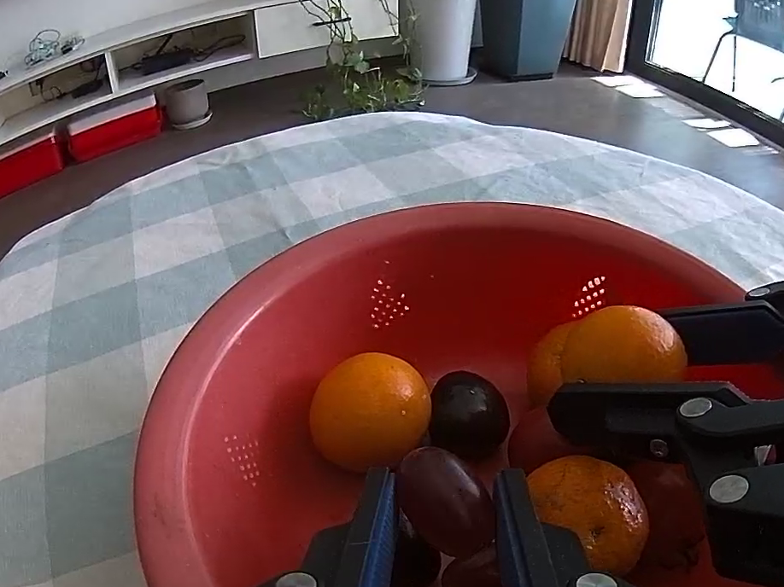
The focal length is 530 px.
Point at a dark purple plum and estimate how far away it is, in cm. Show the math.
Position in the image: (447, 510)
Opposite edges: (419, 449), (473, 556)
Size in pixels = √((473 − 419)² + (556 − 449)²) = 120 px
Actual size ≈ 2.8 cm
Distance = focal length × actual size / size in pixels = 530 × 2.8 / 120 = 12.4 cm
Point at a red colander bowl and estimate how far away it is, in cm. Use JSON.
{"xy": [187, 455], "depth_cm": 11.7}
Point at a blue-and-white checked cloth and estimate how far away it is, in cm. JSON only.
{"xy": [33, 335], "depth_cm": 21.6}
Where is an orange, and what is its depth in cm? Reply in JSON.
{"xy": [627, 344], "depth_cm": 14.1}
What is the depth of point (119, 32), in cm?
131.4
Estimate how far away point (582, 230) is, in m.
0.190
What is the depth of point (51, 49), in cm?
119.7
